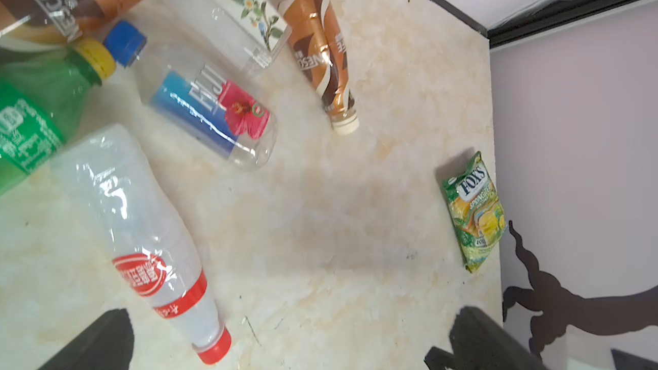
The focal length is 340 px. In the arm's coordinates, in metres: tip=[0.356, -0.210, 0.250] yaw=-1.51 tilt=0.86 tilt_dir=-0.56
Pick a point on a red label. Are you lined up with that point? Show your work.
Red label: pixel (142, 270)
Where the gripper would land if lowered straight down: (138, 258)
Offset right in the picture: about 0.004 m
Offset up in the picture: about -0.009 m
Picture right, in the arm's axes = (cos(yaw), sin(yaw)) = (cos(-1.51), sin(-1.51)) = (0.061, -0.998)
Picture up, in the arm's axes = (-sin(yaw), cos(yaw)) = (0.998, 0.061)
Move = offset right * picture right + offset up * picture up = 0.004 * (0.061, -0.998) + (-0.009) * (0.998, 0.061) = (-0.009, -0.005) m
Target = tip + move = (0.356, -0.210) + (-0.009, -0.005) = (0.347, -0.215) m
Distance to move = sqrt((-0.009)^2 + (-0.005)^2) = 0.010 m
Lined up (within 0.02 m)? 0.010 < 0.02, so yes
